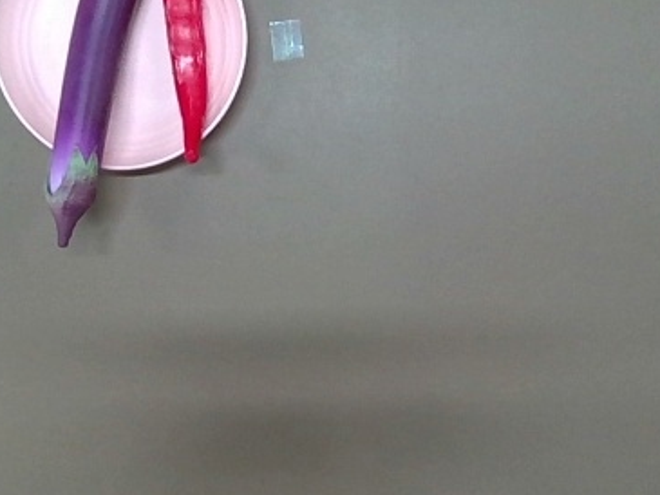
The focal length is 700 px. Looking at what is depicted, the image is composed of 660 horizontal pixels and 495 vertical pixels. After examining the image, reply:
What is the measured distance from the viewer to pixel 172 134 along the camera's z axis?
1.792ft

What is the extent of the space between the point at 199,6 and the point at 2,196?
0.223 meters

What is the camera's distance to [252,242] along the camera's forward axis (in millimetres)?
567

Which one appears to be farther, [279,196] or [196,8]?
[279,196]

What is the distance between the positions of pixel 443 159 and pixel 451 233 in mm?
59

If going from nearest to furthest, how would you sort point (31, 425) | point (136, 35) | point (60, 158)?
point (60, 158) < point (136, 35) < point (31, 425)

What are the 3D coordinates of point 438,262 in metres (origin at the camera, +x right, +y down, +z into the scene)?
(0.087, 0.013, 0.570)

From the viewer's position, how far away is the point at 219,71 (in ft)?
1.768

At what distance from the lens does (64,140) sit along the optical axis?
50.7 centimetres

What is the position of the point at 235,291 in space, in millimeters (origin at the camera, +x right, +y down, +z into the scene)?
(-77, 36, 571)

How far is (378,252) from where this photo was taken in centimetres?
56.8

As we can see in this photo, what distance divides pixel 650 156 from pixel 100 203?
44.0 cm

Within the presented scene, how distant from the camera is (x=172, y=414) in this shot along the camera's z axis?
58.2 cm

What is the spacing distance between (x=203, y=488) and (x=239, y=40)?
369 millimetres

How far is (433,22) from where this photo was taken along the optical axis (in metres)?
0.550

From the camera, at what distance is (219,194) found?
563 mm

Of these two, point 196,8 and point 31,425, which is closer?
point 196,8

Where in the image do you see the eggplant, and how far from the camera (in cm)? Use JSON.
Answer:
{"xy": [98, 44], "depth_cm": 51.2}
